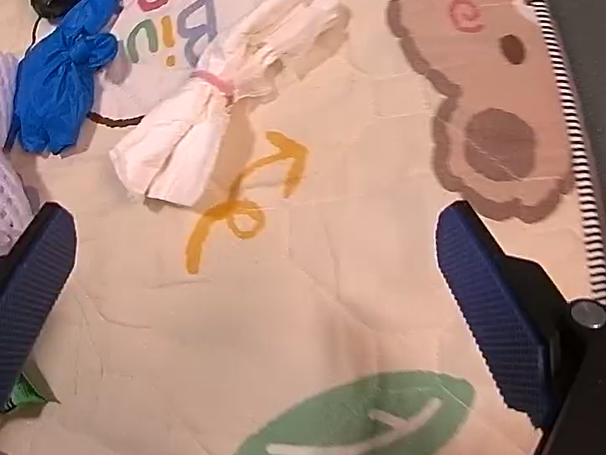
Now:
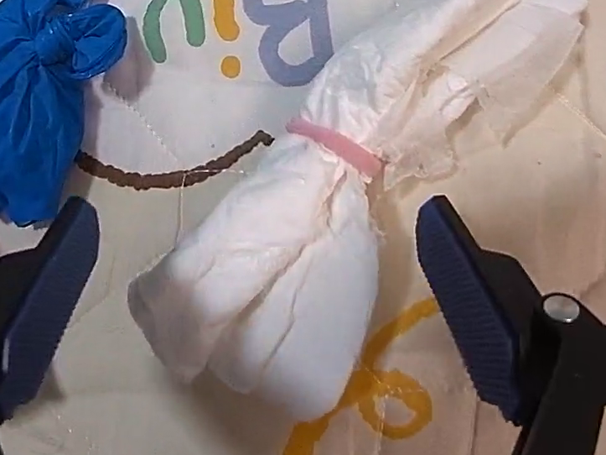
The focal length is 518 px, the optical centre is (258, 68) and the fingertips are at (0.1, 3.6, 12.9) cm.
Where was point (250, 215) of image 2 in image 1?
[166, 109]
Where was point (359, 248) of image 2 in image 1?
[217, 123]
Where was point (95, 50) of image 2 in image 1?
[101, 54]
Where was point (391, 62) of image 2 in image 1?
[230, 37]
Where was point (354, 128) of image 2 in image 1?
[214, 69]
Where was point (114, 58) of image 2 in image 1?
[110, 58]
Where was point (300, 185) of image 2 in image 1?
[189, 93]
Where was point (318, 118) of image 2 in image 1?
[200, 68]
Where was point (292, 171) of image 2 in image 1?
[186, 88]
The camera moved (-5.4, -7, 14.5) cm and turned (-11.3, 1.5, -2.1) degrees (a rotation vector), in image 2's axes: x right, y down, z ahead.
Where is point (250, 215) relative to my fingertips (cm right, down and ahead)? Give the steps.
Same point in image 1: (166, 109)
Lens distortion: small
Without the rotation = (166, 109) rotated by (11.3, -1.5, 2.1) degrees = (152, 3)
Parallax in y = 3 - 215 = -212 px
Pixels from centre = 3 - 68 = -65 px
Depth = (focal length · move down - pixels from centre · move ahead) / parallax = (518 · (-7) - (-65) · 14.5) / (-212) = (-3626 - (-942.5)) / (-212) = -2683.5 / (-212) = 12.7 cm
Right of the camera = (x - centre x) · depth / focal length = (250 - 258) · 12.7 / 518 = -0.2 cm
Down from the camera = (y - centre y) · depth / focal length = (215 - 68) · 12.7 / 518 = 3.6 cm
From the fingertips = (right, down, depth) - fingertips = (-0.2, 3.6, 12.7) - (0.1, 3.6, 12.9) = (-0.3, 0.0, -0.2) cm
Between the fingers? yes
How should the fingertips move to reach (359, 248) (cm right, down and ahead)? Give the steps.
Same point in image 1: (217, 123)
Lens distortion: small
Without the rotation = (217, 123) rotated by (11.3, -1.5, 2.1) degrees = (203, 19)
Parallax in y = 19 - 248 = -229 px
Pixels from centre = 19 - 68 = -49 px
Depth = (focal length · move down - pixels from centre · move ahead) / parallax = (518 · (-7) - (-49) · 14.5) / (-229) = (-3626 - (-710.5)) / (-229) = -2915.5 / (-229) = 12.7 cm
Right of the camera ≈ 2.6 cm
Down from the camera ≈ 4.7 cm
From the fingertips = (right, down, depth) - fingertips = (2.6, 4.7, 12.7) - (0.1, 3.6, 12.9) = (2.5, 1.1, -0.2) cm
Between the fingers? maybe
